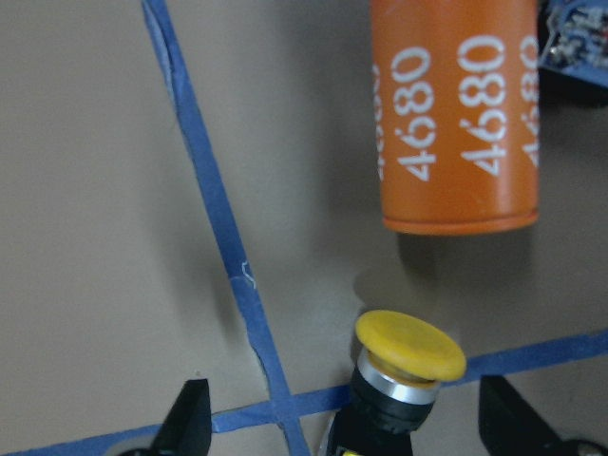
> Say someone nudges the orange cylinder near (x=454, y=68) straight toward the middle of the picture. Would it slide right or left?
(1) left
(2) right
1
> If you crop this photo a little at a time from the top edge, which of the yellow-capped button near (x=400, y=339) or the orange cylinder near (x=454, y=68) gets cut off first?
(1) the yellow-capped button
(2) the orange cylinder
2
